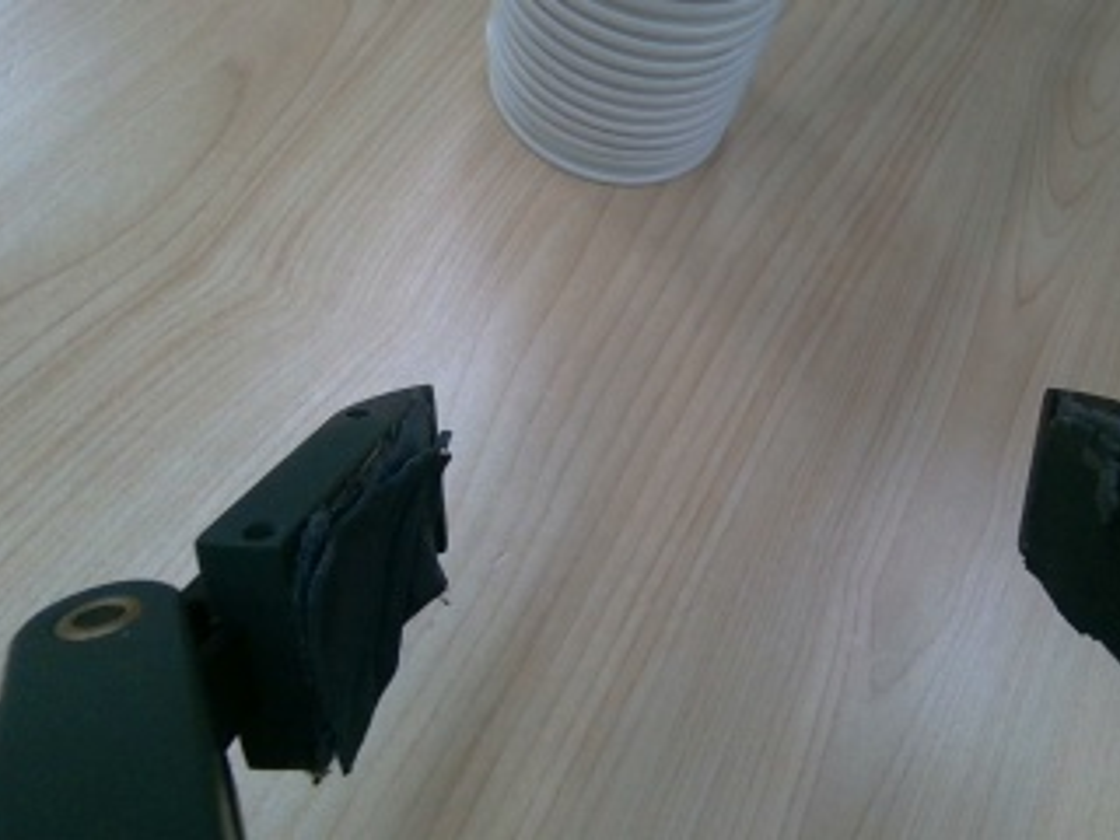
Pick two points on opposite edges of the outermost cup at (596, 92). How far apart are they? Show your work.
True span ~ 6.9 cm
Opposite edges: (491, 92), (743, 92)
Apparent span = 743 - 491 = 252 px
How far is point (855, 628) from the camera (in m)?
0.19
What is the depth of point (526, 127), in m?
0.21
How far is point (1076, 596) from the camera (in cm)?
8.1
